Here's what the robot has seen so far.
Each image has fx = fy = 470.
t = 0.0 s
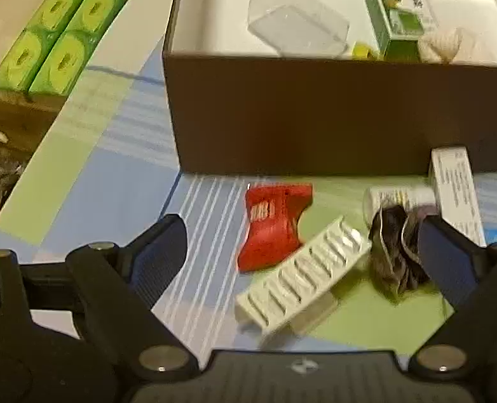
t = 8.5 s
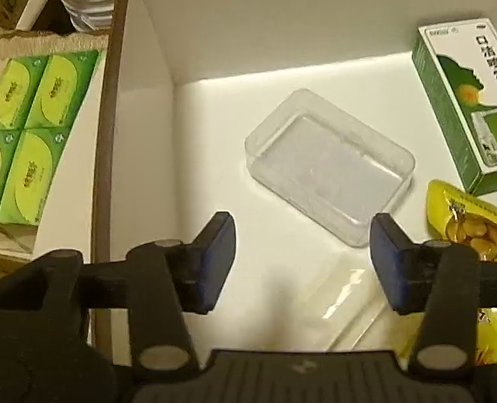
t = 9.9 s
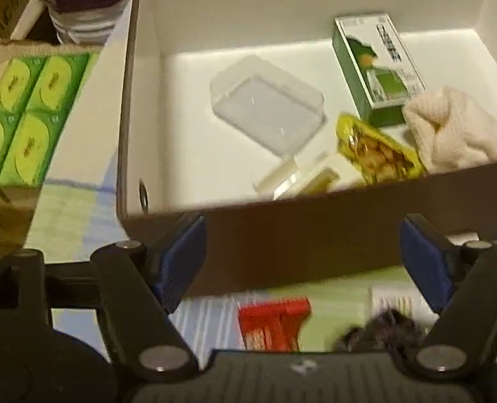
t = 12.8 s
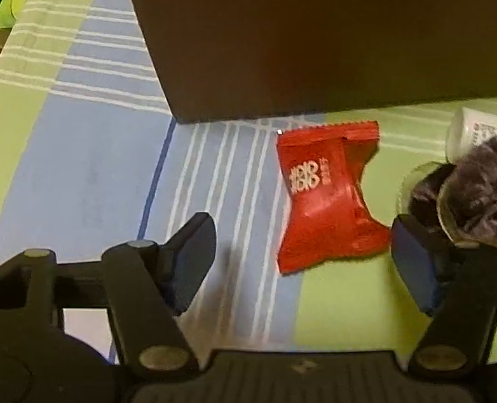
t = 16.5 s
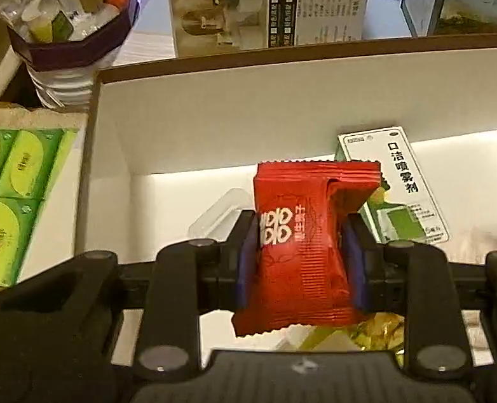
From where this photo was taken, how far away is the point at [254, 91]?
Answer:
33 cm
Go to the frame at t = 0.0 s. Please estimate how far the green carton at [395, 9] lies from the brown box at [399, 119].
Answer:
18 cm
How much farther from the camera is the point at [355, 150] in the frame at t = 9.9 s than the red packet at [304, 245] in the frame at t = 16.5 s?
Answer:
22 cm
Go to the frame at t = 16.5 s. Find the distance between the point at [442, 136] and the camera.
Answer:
40 cm
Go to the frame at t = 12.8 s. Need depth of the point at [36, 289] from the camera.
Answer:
8 cm
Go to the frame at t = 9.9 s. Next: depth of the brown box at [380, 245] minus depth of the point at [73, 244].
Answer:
-6 cm
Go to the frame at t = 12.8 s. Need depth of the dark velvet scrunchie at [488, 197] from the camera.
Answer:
17 cm
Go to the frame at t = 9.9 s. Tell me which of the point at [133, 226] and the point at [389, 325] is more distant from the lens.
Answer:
the point at [389, 325]
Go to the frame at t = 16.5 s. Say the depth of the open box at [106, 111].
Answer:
31 cm
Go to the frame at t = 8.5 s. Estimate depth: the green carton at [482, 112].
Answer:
25 cm
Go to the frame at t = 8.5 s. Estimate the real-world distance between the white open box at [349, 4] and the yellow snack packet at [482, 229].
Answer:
16 cm
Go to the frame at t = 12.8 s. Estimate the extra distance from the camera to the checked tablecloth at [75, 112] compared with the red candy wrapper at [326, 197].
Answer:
5 cm
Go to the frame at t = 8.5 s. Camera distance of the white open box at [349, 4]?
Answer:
27 cm
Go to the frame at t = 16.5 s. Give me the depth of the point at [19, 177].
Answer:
62 cm
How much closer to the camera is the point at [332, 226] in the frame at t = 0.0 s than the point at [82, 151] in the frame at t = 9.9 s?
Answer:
11 cm
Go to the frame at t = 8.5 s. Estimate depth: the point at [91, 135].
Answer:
32 cm
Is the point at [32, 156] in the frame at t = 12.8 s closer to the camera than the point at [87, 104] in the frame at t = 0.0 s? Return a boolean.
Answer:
true
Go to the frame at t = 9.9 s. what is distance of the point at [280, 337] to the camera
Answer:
28 cm
